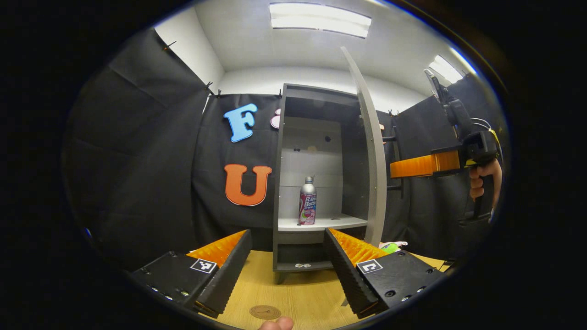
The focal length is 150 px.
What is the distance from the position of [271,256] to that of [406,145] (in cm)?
149.3

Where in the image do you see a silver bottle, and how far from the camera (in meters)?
(307, 201), 0.493 meters

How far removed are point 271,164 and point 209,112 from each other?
2.332 feet

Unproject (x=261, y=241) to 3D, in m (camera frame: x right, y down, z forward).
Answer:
(-0.199, 0.547, 0.813)

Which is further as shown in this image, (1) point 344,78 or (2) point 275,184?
(1) point 344,78

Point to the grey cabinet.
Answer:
[280,183]

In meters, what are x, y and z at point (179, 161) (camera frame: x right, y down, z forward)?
(-0.717, -0.037, 0.734)

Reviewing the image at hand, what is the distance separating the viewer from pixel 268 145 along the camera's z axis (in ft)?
3.215

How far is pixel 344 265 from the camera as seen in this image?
0.261 ft

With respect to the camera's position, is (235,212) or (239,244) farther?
(235,212)

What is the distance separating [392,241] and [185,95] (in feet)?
6.931

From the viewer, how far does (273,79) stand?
5.390 ft

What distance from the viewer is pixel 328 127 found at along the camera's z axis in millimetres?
821

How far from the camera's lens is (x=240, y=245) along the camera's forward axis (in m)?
0.108

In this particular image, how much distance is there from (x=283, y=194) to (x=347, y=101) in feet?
1.910

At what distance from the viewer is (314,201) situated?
49.8 centimetres

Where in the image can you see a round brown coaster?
(265,311)

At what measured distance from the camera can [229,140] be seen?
96.3cm

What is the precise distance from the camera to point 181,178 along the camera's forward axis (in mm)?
737

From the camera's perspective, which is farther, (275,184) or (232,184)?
(232,184)
